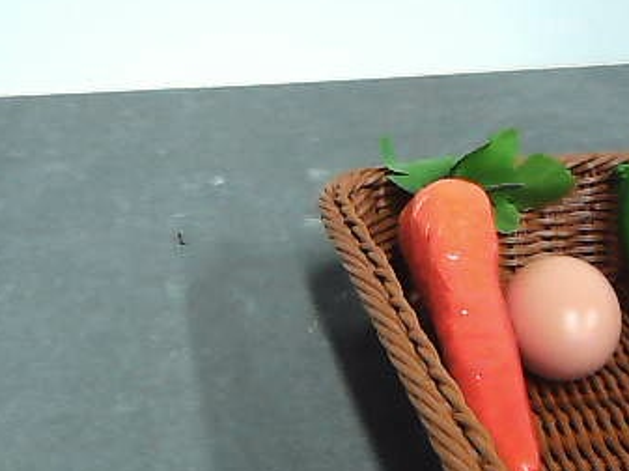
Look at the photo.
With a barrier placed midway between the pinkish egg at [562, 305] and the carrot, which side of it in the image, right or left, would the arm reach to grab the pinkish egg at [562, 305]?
right
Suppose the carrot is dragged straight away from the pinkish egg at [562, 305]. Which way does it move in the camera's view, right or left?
left
